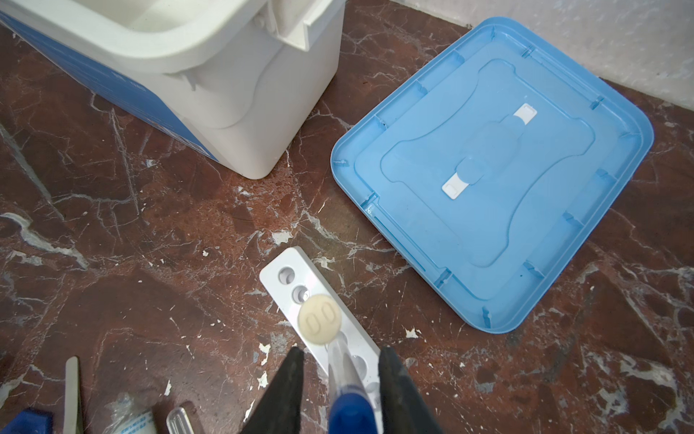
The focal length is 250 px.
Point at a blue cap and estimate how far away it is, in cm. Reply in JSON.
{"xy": [350, 419], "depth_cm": 7.4}
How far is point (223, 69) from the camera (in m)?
0.136
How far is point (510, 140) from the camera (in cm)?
29.3
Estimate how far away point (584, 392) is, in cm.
22.5
